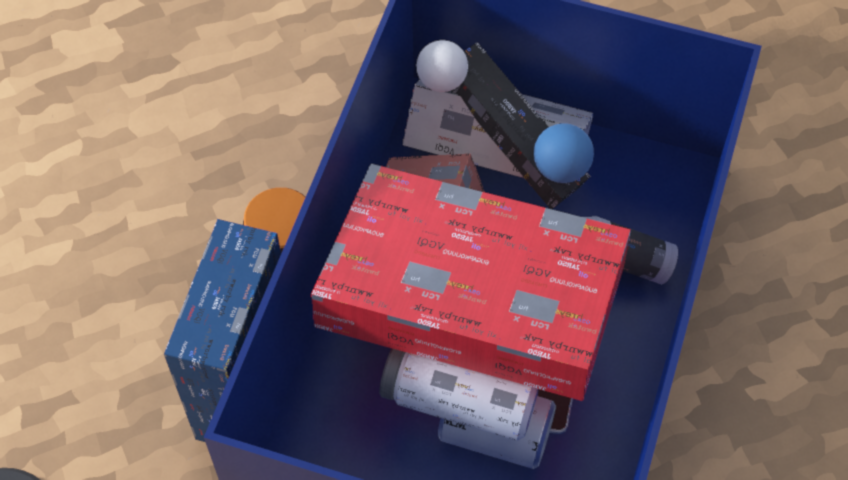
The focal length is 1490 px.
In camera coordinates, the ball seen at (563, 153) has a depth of 1.61 m.
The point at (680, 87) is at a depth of 1.70 m.
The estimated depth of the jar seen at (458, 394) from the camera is 1.49 m.
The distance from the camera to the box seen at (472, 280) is 1.48 m.
